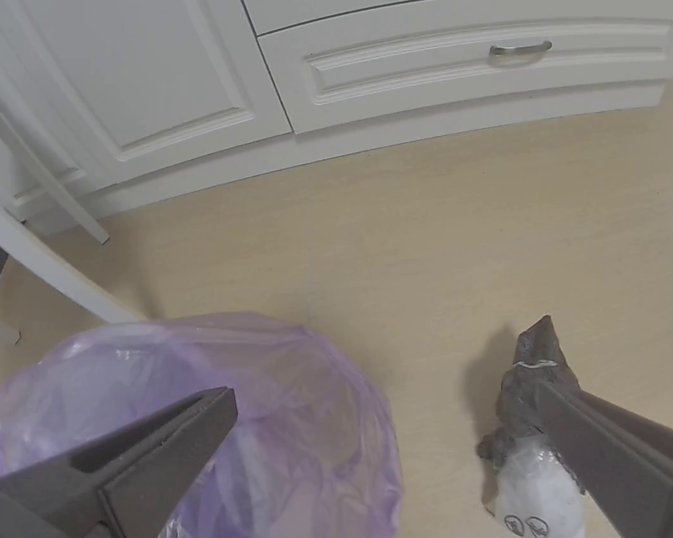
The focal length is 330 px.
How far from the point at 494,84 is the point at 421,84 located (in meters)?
0.129

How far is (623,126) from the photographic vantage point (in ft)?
1.537

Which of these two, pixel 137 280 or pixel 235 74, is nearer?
pixel 235 74

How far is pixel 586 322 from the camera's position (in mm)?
343

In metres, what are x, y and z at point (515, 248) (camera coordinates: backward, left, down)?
(-0.422, -0.251, -0.025)

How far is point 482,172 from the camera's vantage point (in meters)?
0.504

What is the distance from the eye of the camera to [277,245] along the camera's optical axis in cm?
53.8

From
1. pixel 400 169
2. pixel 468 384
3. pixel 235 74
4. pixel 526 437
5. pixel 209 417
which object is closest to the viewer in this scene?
pixel 209 417

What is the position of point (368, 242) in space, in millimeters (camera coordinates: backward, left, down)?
(-495, -48, -40)

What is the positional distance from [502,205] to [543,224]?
0.070 metres

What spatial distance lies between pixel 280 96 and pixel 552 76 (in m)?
0.469

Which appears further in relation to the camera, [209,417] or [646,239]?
[646,239]

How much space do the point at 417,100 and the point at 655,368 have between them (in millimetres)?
521

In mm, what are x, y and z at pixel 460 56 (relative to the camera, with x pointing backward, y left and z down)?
(-417, -184, -323)

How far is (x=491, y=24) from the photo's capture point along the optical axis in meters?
0.369

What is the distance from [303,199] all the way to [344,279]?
0.187 m

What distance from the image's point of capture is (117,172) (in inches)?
23.32

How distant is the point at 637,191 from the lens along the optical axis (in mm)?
398

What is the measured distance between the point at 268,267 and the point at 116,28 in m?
0.432

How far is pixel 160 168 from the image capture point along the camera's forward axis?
1.959ft

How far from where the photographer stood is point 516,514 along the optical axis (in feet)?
0.774

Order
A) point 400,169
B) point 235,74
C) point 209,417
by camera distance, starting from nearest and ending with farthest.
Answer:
point 209,417 < point 235,74 < point 400,169

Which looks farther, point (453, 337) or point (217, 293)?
point (217, 293)
